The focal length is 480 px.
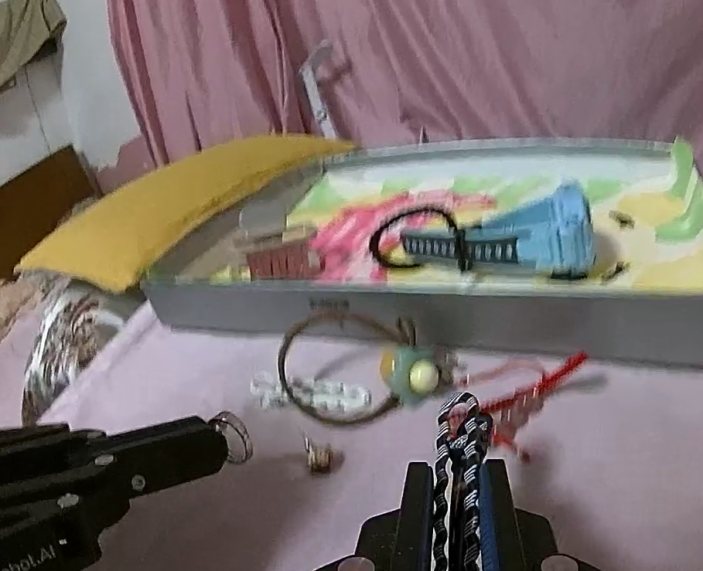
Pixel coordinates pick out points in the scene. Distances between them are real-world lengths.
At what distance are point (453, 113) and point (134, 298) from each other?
104.5 cm

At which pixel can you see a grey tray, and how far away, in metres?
(445, 317), 0.200 metres

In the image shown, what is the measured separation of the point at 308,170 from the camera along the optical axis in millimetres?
475

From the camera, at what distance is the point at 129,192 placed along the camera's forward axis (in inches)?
30.14

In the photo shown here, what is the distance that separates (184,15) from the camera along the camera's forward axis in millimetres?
1517

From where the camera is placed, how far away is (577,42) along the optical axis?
3.309ft

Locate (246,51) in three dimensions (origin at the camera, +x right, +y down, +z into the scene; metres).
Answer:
(-0.396, -0.816, 1.492)

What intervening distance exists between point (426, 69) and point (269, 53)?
1.781ft

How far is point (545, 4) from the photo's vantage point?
3.259 feet

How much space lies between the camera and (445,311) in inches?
7.78

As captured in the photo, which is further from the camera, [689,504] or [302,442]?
[302,442]

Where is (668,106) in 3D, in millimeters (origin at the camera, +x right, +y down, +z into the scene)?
(775, -502, 965)

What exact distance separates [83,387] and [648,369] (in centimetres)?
34.2

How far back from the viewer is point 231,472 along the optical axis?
0.188 metres

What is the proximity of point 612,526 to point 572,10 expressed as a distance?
1.240 meters

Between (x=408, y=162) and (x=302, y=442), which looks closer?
(x=302, y=442)

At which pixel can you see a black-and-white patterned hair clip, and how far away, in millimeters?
(461, 507), 101 millimeters

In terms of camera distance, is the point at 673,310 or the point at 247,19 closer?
the point at 673,310

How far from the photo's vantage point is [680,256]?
0.716 feet

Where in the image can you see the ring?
[235,438]
